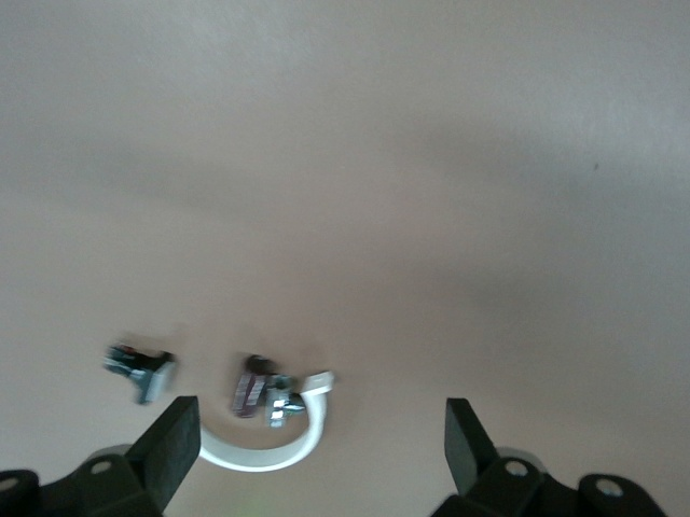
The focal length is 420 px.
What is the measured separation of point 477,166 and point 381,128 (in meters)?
0.083

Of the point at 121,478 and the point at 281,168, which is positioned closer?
the point at 121,478

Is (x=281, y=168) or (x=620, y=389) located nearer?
(x=281, y=168)

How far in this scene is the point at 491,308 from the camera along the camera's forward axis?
1.272 feet

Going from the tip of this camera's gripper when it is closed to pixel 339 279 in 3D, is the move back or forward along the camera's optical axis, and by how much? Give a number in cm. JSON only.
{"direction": "forward", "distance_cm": 22.1}

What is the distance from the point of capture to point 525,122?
32.1 cm

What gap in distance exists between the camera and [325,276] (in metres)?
0.385

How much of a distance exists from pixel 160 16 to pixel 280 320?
269 mm

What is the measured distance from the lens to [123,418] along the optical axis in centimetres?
47.2

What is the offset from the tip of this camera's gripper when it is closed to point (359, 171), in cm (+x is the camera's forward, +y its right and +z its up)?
(18.1, 2.0, 13.8)

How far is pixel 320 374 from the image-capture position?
1.405 ft

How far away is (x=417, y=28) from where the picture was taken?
301 mm

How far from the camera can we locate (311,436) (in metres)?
0.446

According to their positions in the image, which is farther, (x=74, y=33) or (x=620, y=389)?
(x=620, y=389)

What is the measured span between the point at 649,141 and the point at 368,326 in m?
0.278

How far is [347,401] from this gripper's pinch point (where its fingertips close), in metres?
0.290

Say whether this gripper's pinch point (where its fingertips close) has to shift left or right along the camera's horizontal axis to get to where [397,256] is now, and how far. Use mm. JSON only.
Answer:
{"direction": "right", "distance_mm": 54}

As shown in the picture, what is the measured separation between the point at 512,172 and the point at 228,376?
0.339m

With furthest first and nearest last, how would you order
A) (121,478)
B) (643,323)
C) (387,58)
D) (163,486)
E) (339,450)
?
(339,450) → (643,323) → (387,58) → (163,486) → (121,478)

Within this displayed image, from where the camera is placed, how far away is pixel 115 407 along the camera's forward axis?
46.6 centimetres

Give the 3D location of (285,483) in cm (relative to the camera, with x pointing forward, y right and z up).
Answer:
(49.7, -7.6, -26.3)

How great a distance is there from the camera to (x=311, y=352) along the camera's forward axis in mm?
420

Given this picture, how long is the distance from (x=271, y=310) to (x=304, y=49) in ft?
0.754

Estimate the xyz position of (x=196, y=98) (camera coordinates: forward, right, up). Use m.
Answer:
(0.329, -0.120, 0.131)

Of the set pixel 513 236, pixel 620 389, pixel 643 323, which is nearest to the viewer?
pixel 513 236

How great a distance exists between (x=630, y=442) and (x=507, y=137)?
1.175 feet

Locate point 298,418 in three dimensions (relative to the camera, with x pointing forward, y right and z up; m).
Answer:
(0.454, -0.055, -0.169)
